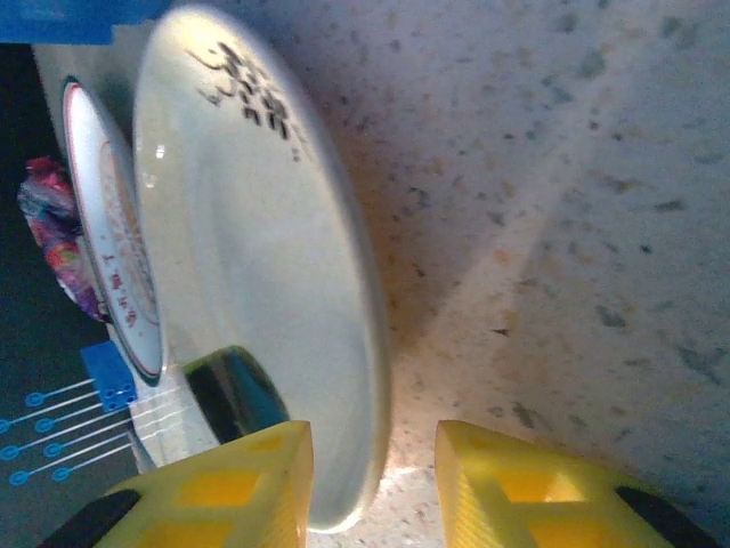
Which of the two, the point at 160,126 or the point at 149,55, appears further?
the point at 160,126

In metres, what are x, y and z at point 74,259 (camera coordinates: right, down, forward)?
(-0.255, -0.016, 0.387)

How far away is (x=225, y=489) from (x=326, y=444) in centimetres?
7.2

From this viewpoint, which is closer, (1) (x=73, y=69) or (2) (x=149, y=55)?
(2) (x=149, y=55)

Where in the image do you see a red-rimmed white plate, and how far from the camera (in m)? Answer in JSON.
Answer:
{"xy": [108, 262], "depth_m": 0.324}

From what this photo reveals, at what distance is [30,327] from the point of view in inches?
20.45

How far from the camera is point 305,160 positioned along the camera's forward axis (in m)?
0.111

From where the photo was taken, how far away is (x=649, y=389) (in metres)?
0.063

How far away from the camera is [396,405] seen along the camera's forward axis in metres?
0.112

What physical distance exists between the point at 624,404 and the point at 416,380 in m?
0.046

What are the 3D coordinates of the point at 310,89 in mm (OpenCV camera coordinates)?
(-13, -45, 106)

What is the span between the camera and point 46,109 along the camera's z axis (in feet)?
1.630

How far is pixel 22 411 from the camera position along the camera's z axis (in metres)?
0.527

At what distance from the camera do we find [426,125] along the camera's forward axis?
3.25 inches

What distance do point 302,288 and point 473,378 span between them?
61mm

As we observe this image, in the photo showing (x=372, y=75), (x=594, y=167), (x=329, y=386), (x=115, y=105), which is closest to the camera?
(x=594, y=167)

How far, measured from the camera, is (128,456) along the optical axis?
0.616 m

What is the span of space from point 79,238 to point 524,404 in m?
0.420
